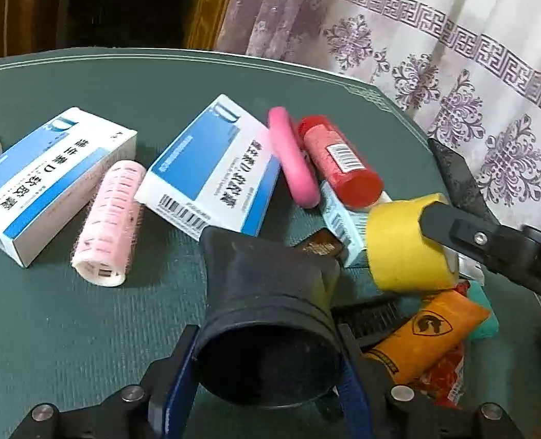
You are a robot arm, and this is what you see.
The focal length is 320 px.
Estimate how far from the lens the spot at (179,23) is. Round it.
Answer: ~252 centimetres
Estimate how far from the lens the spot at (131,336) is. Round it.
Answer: ~13 centimetres
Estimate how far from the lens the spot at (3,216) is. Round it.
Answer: ~12 centimetres
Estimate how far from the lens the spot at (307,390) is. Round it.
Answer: ~10 centimetres
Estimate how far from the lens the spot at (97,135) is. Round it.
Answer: ~18 centimetres
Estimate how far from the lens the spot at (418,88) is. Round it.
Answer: ~48 centimetres
